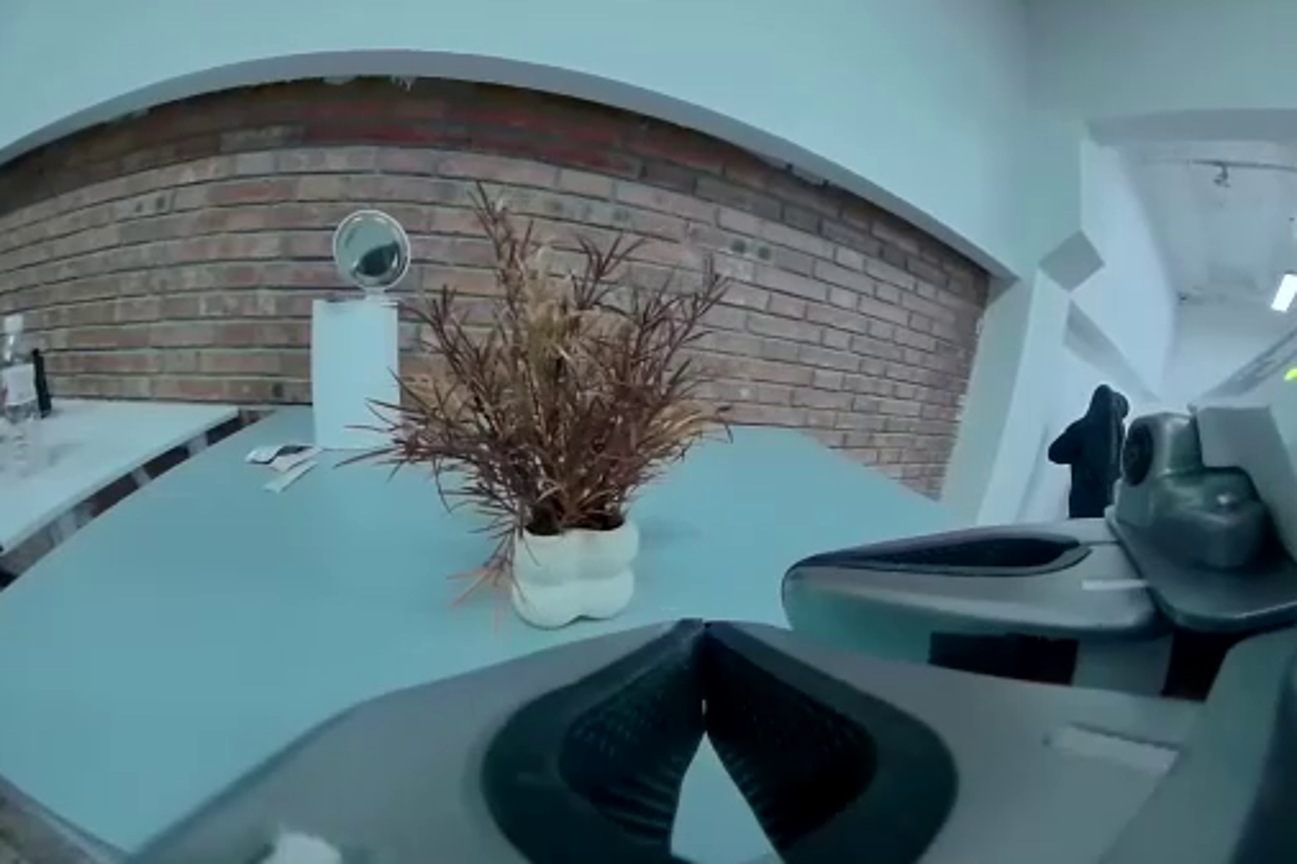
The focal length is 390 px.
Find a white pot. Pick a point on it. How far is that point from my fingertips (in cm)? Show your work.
Where the fingertips would meet: at (721, 615), depth ≈ 11.0 cm
White pot: at (580, 573), depth ≈ 24.8 cm
Forward = object depth - fingertip depth = 24.8 - 11.0 = 13.8 cm
Right of the fingertips ≈ -8.6 cm
Down from the fingertips ≈ 3.8 cm
Total distance = √(forward² + right² + down²) = √(13.8² + (-8.6)² + 3.8²) = 16.7 cm
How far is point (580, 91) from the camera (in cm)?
57.6
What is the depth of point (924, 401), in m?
1.263
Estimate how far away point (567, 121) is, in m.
0.638
